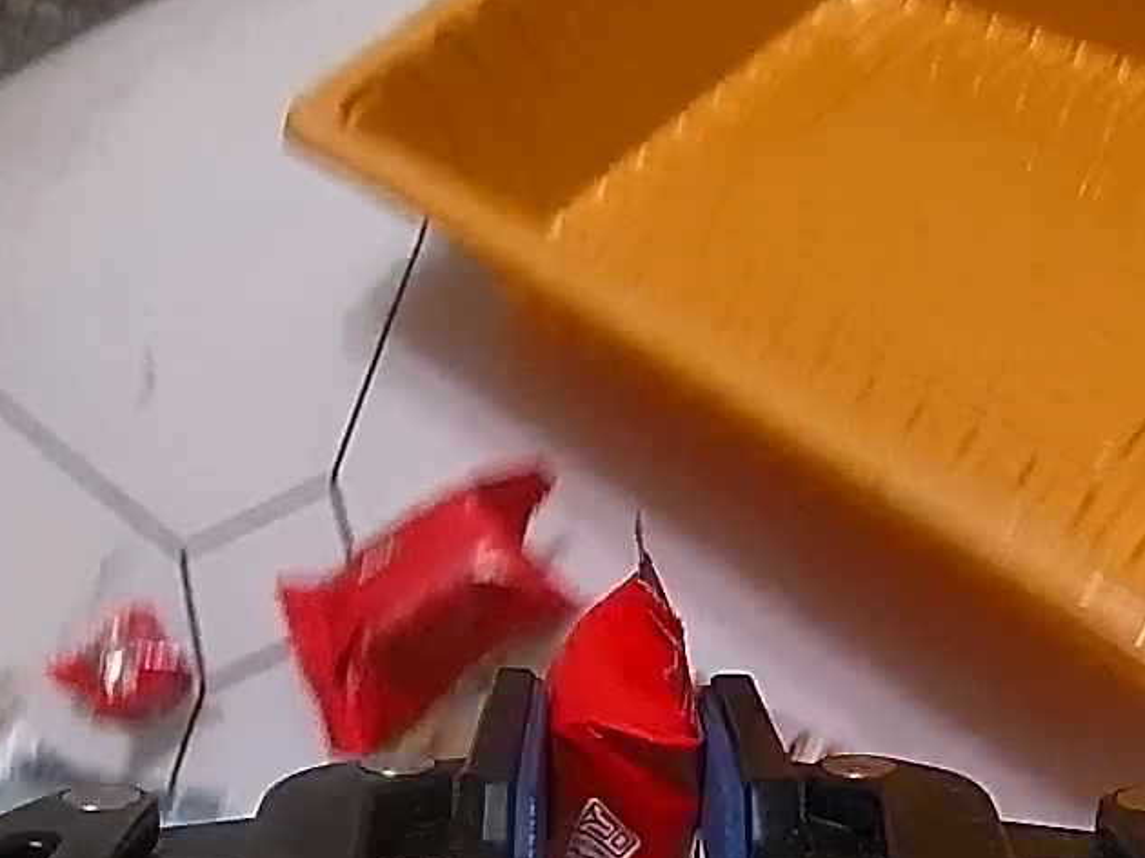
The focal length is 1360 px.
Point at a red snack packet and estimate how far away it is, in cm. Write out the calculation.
Pixel: (446, 580)
Endpoints: (394, 525), (471, 667)
Size in pixels = √((471 - 394)² + (667 - 525)²) = 162 px
True size ≈ 3.3 cm
Depth = focal length · true size / size in pixels = 1360 · 3.3 / 162 = 27.7 cm
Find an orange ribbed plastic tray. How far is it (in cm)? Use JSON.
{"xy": [1124, 195], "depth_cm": 32.7}
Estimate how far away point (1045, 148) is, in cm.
34.8
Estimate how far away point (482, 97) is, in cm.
35.8
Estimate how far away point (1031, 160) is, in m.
0.346
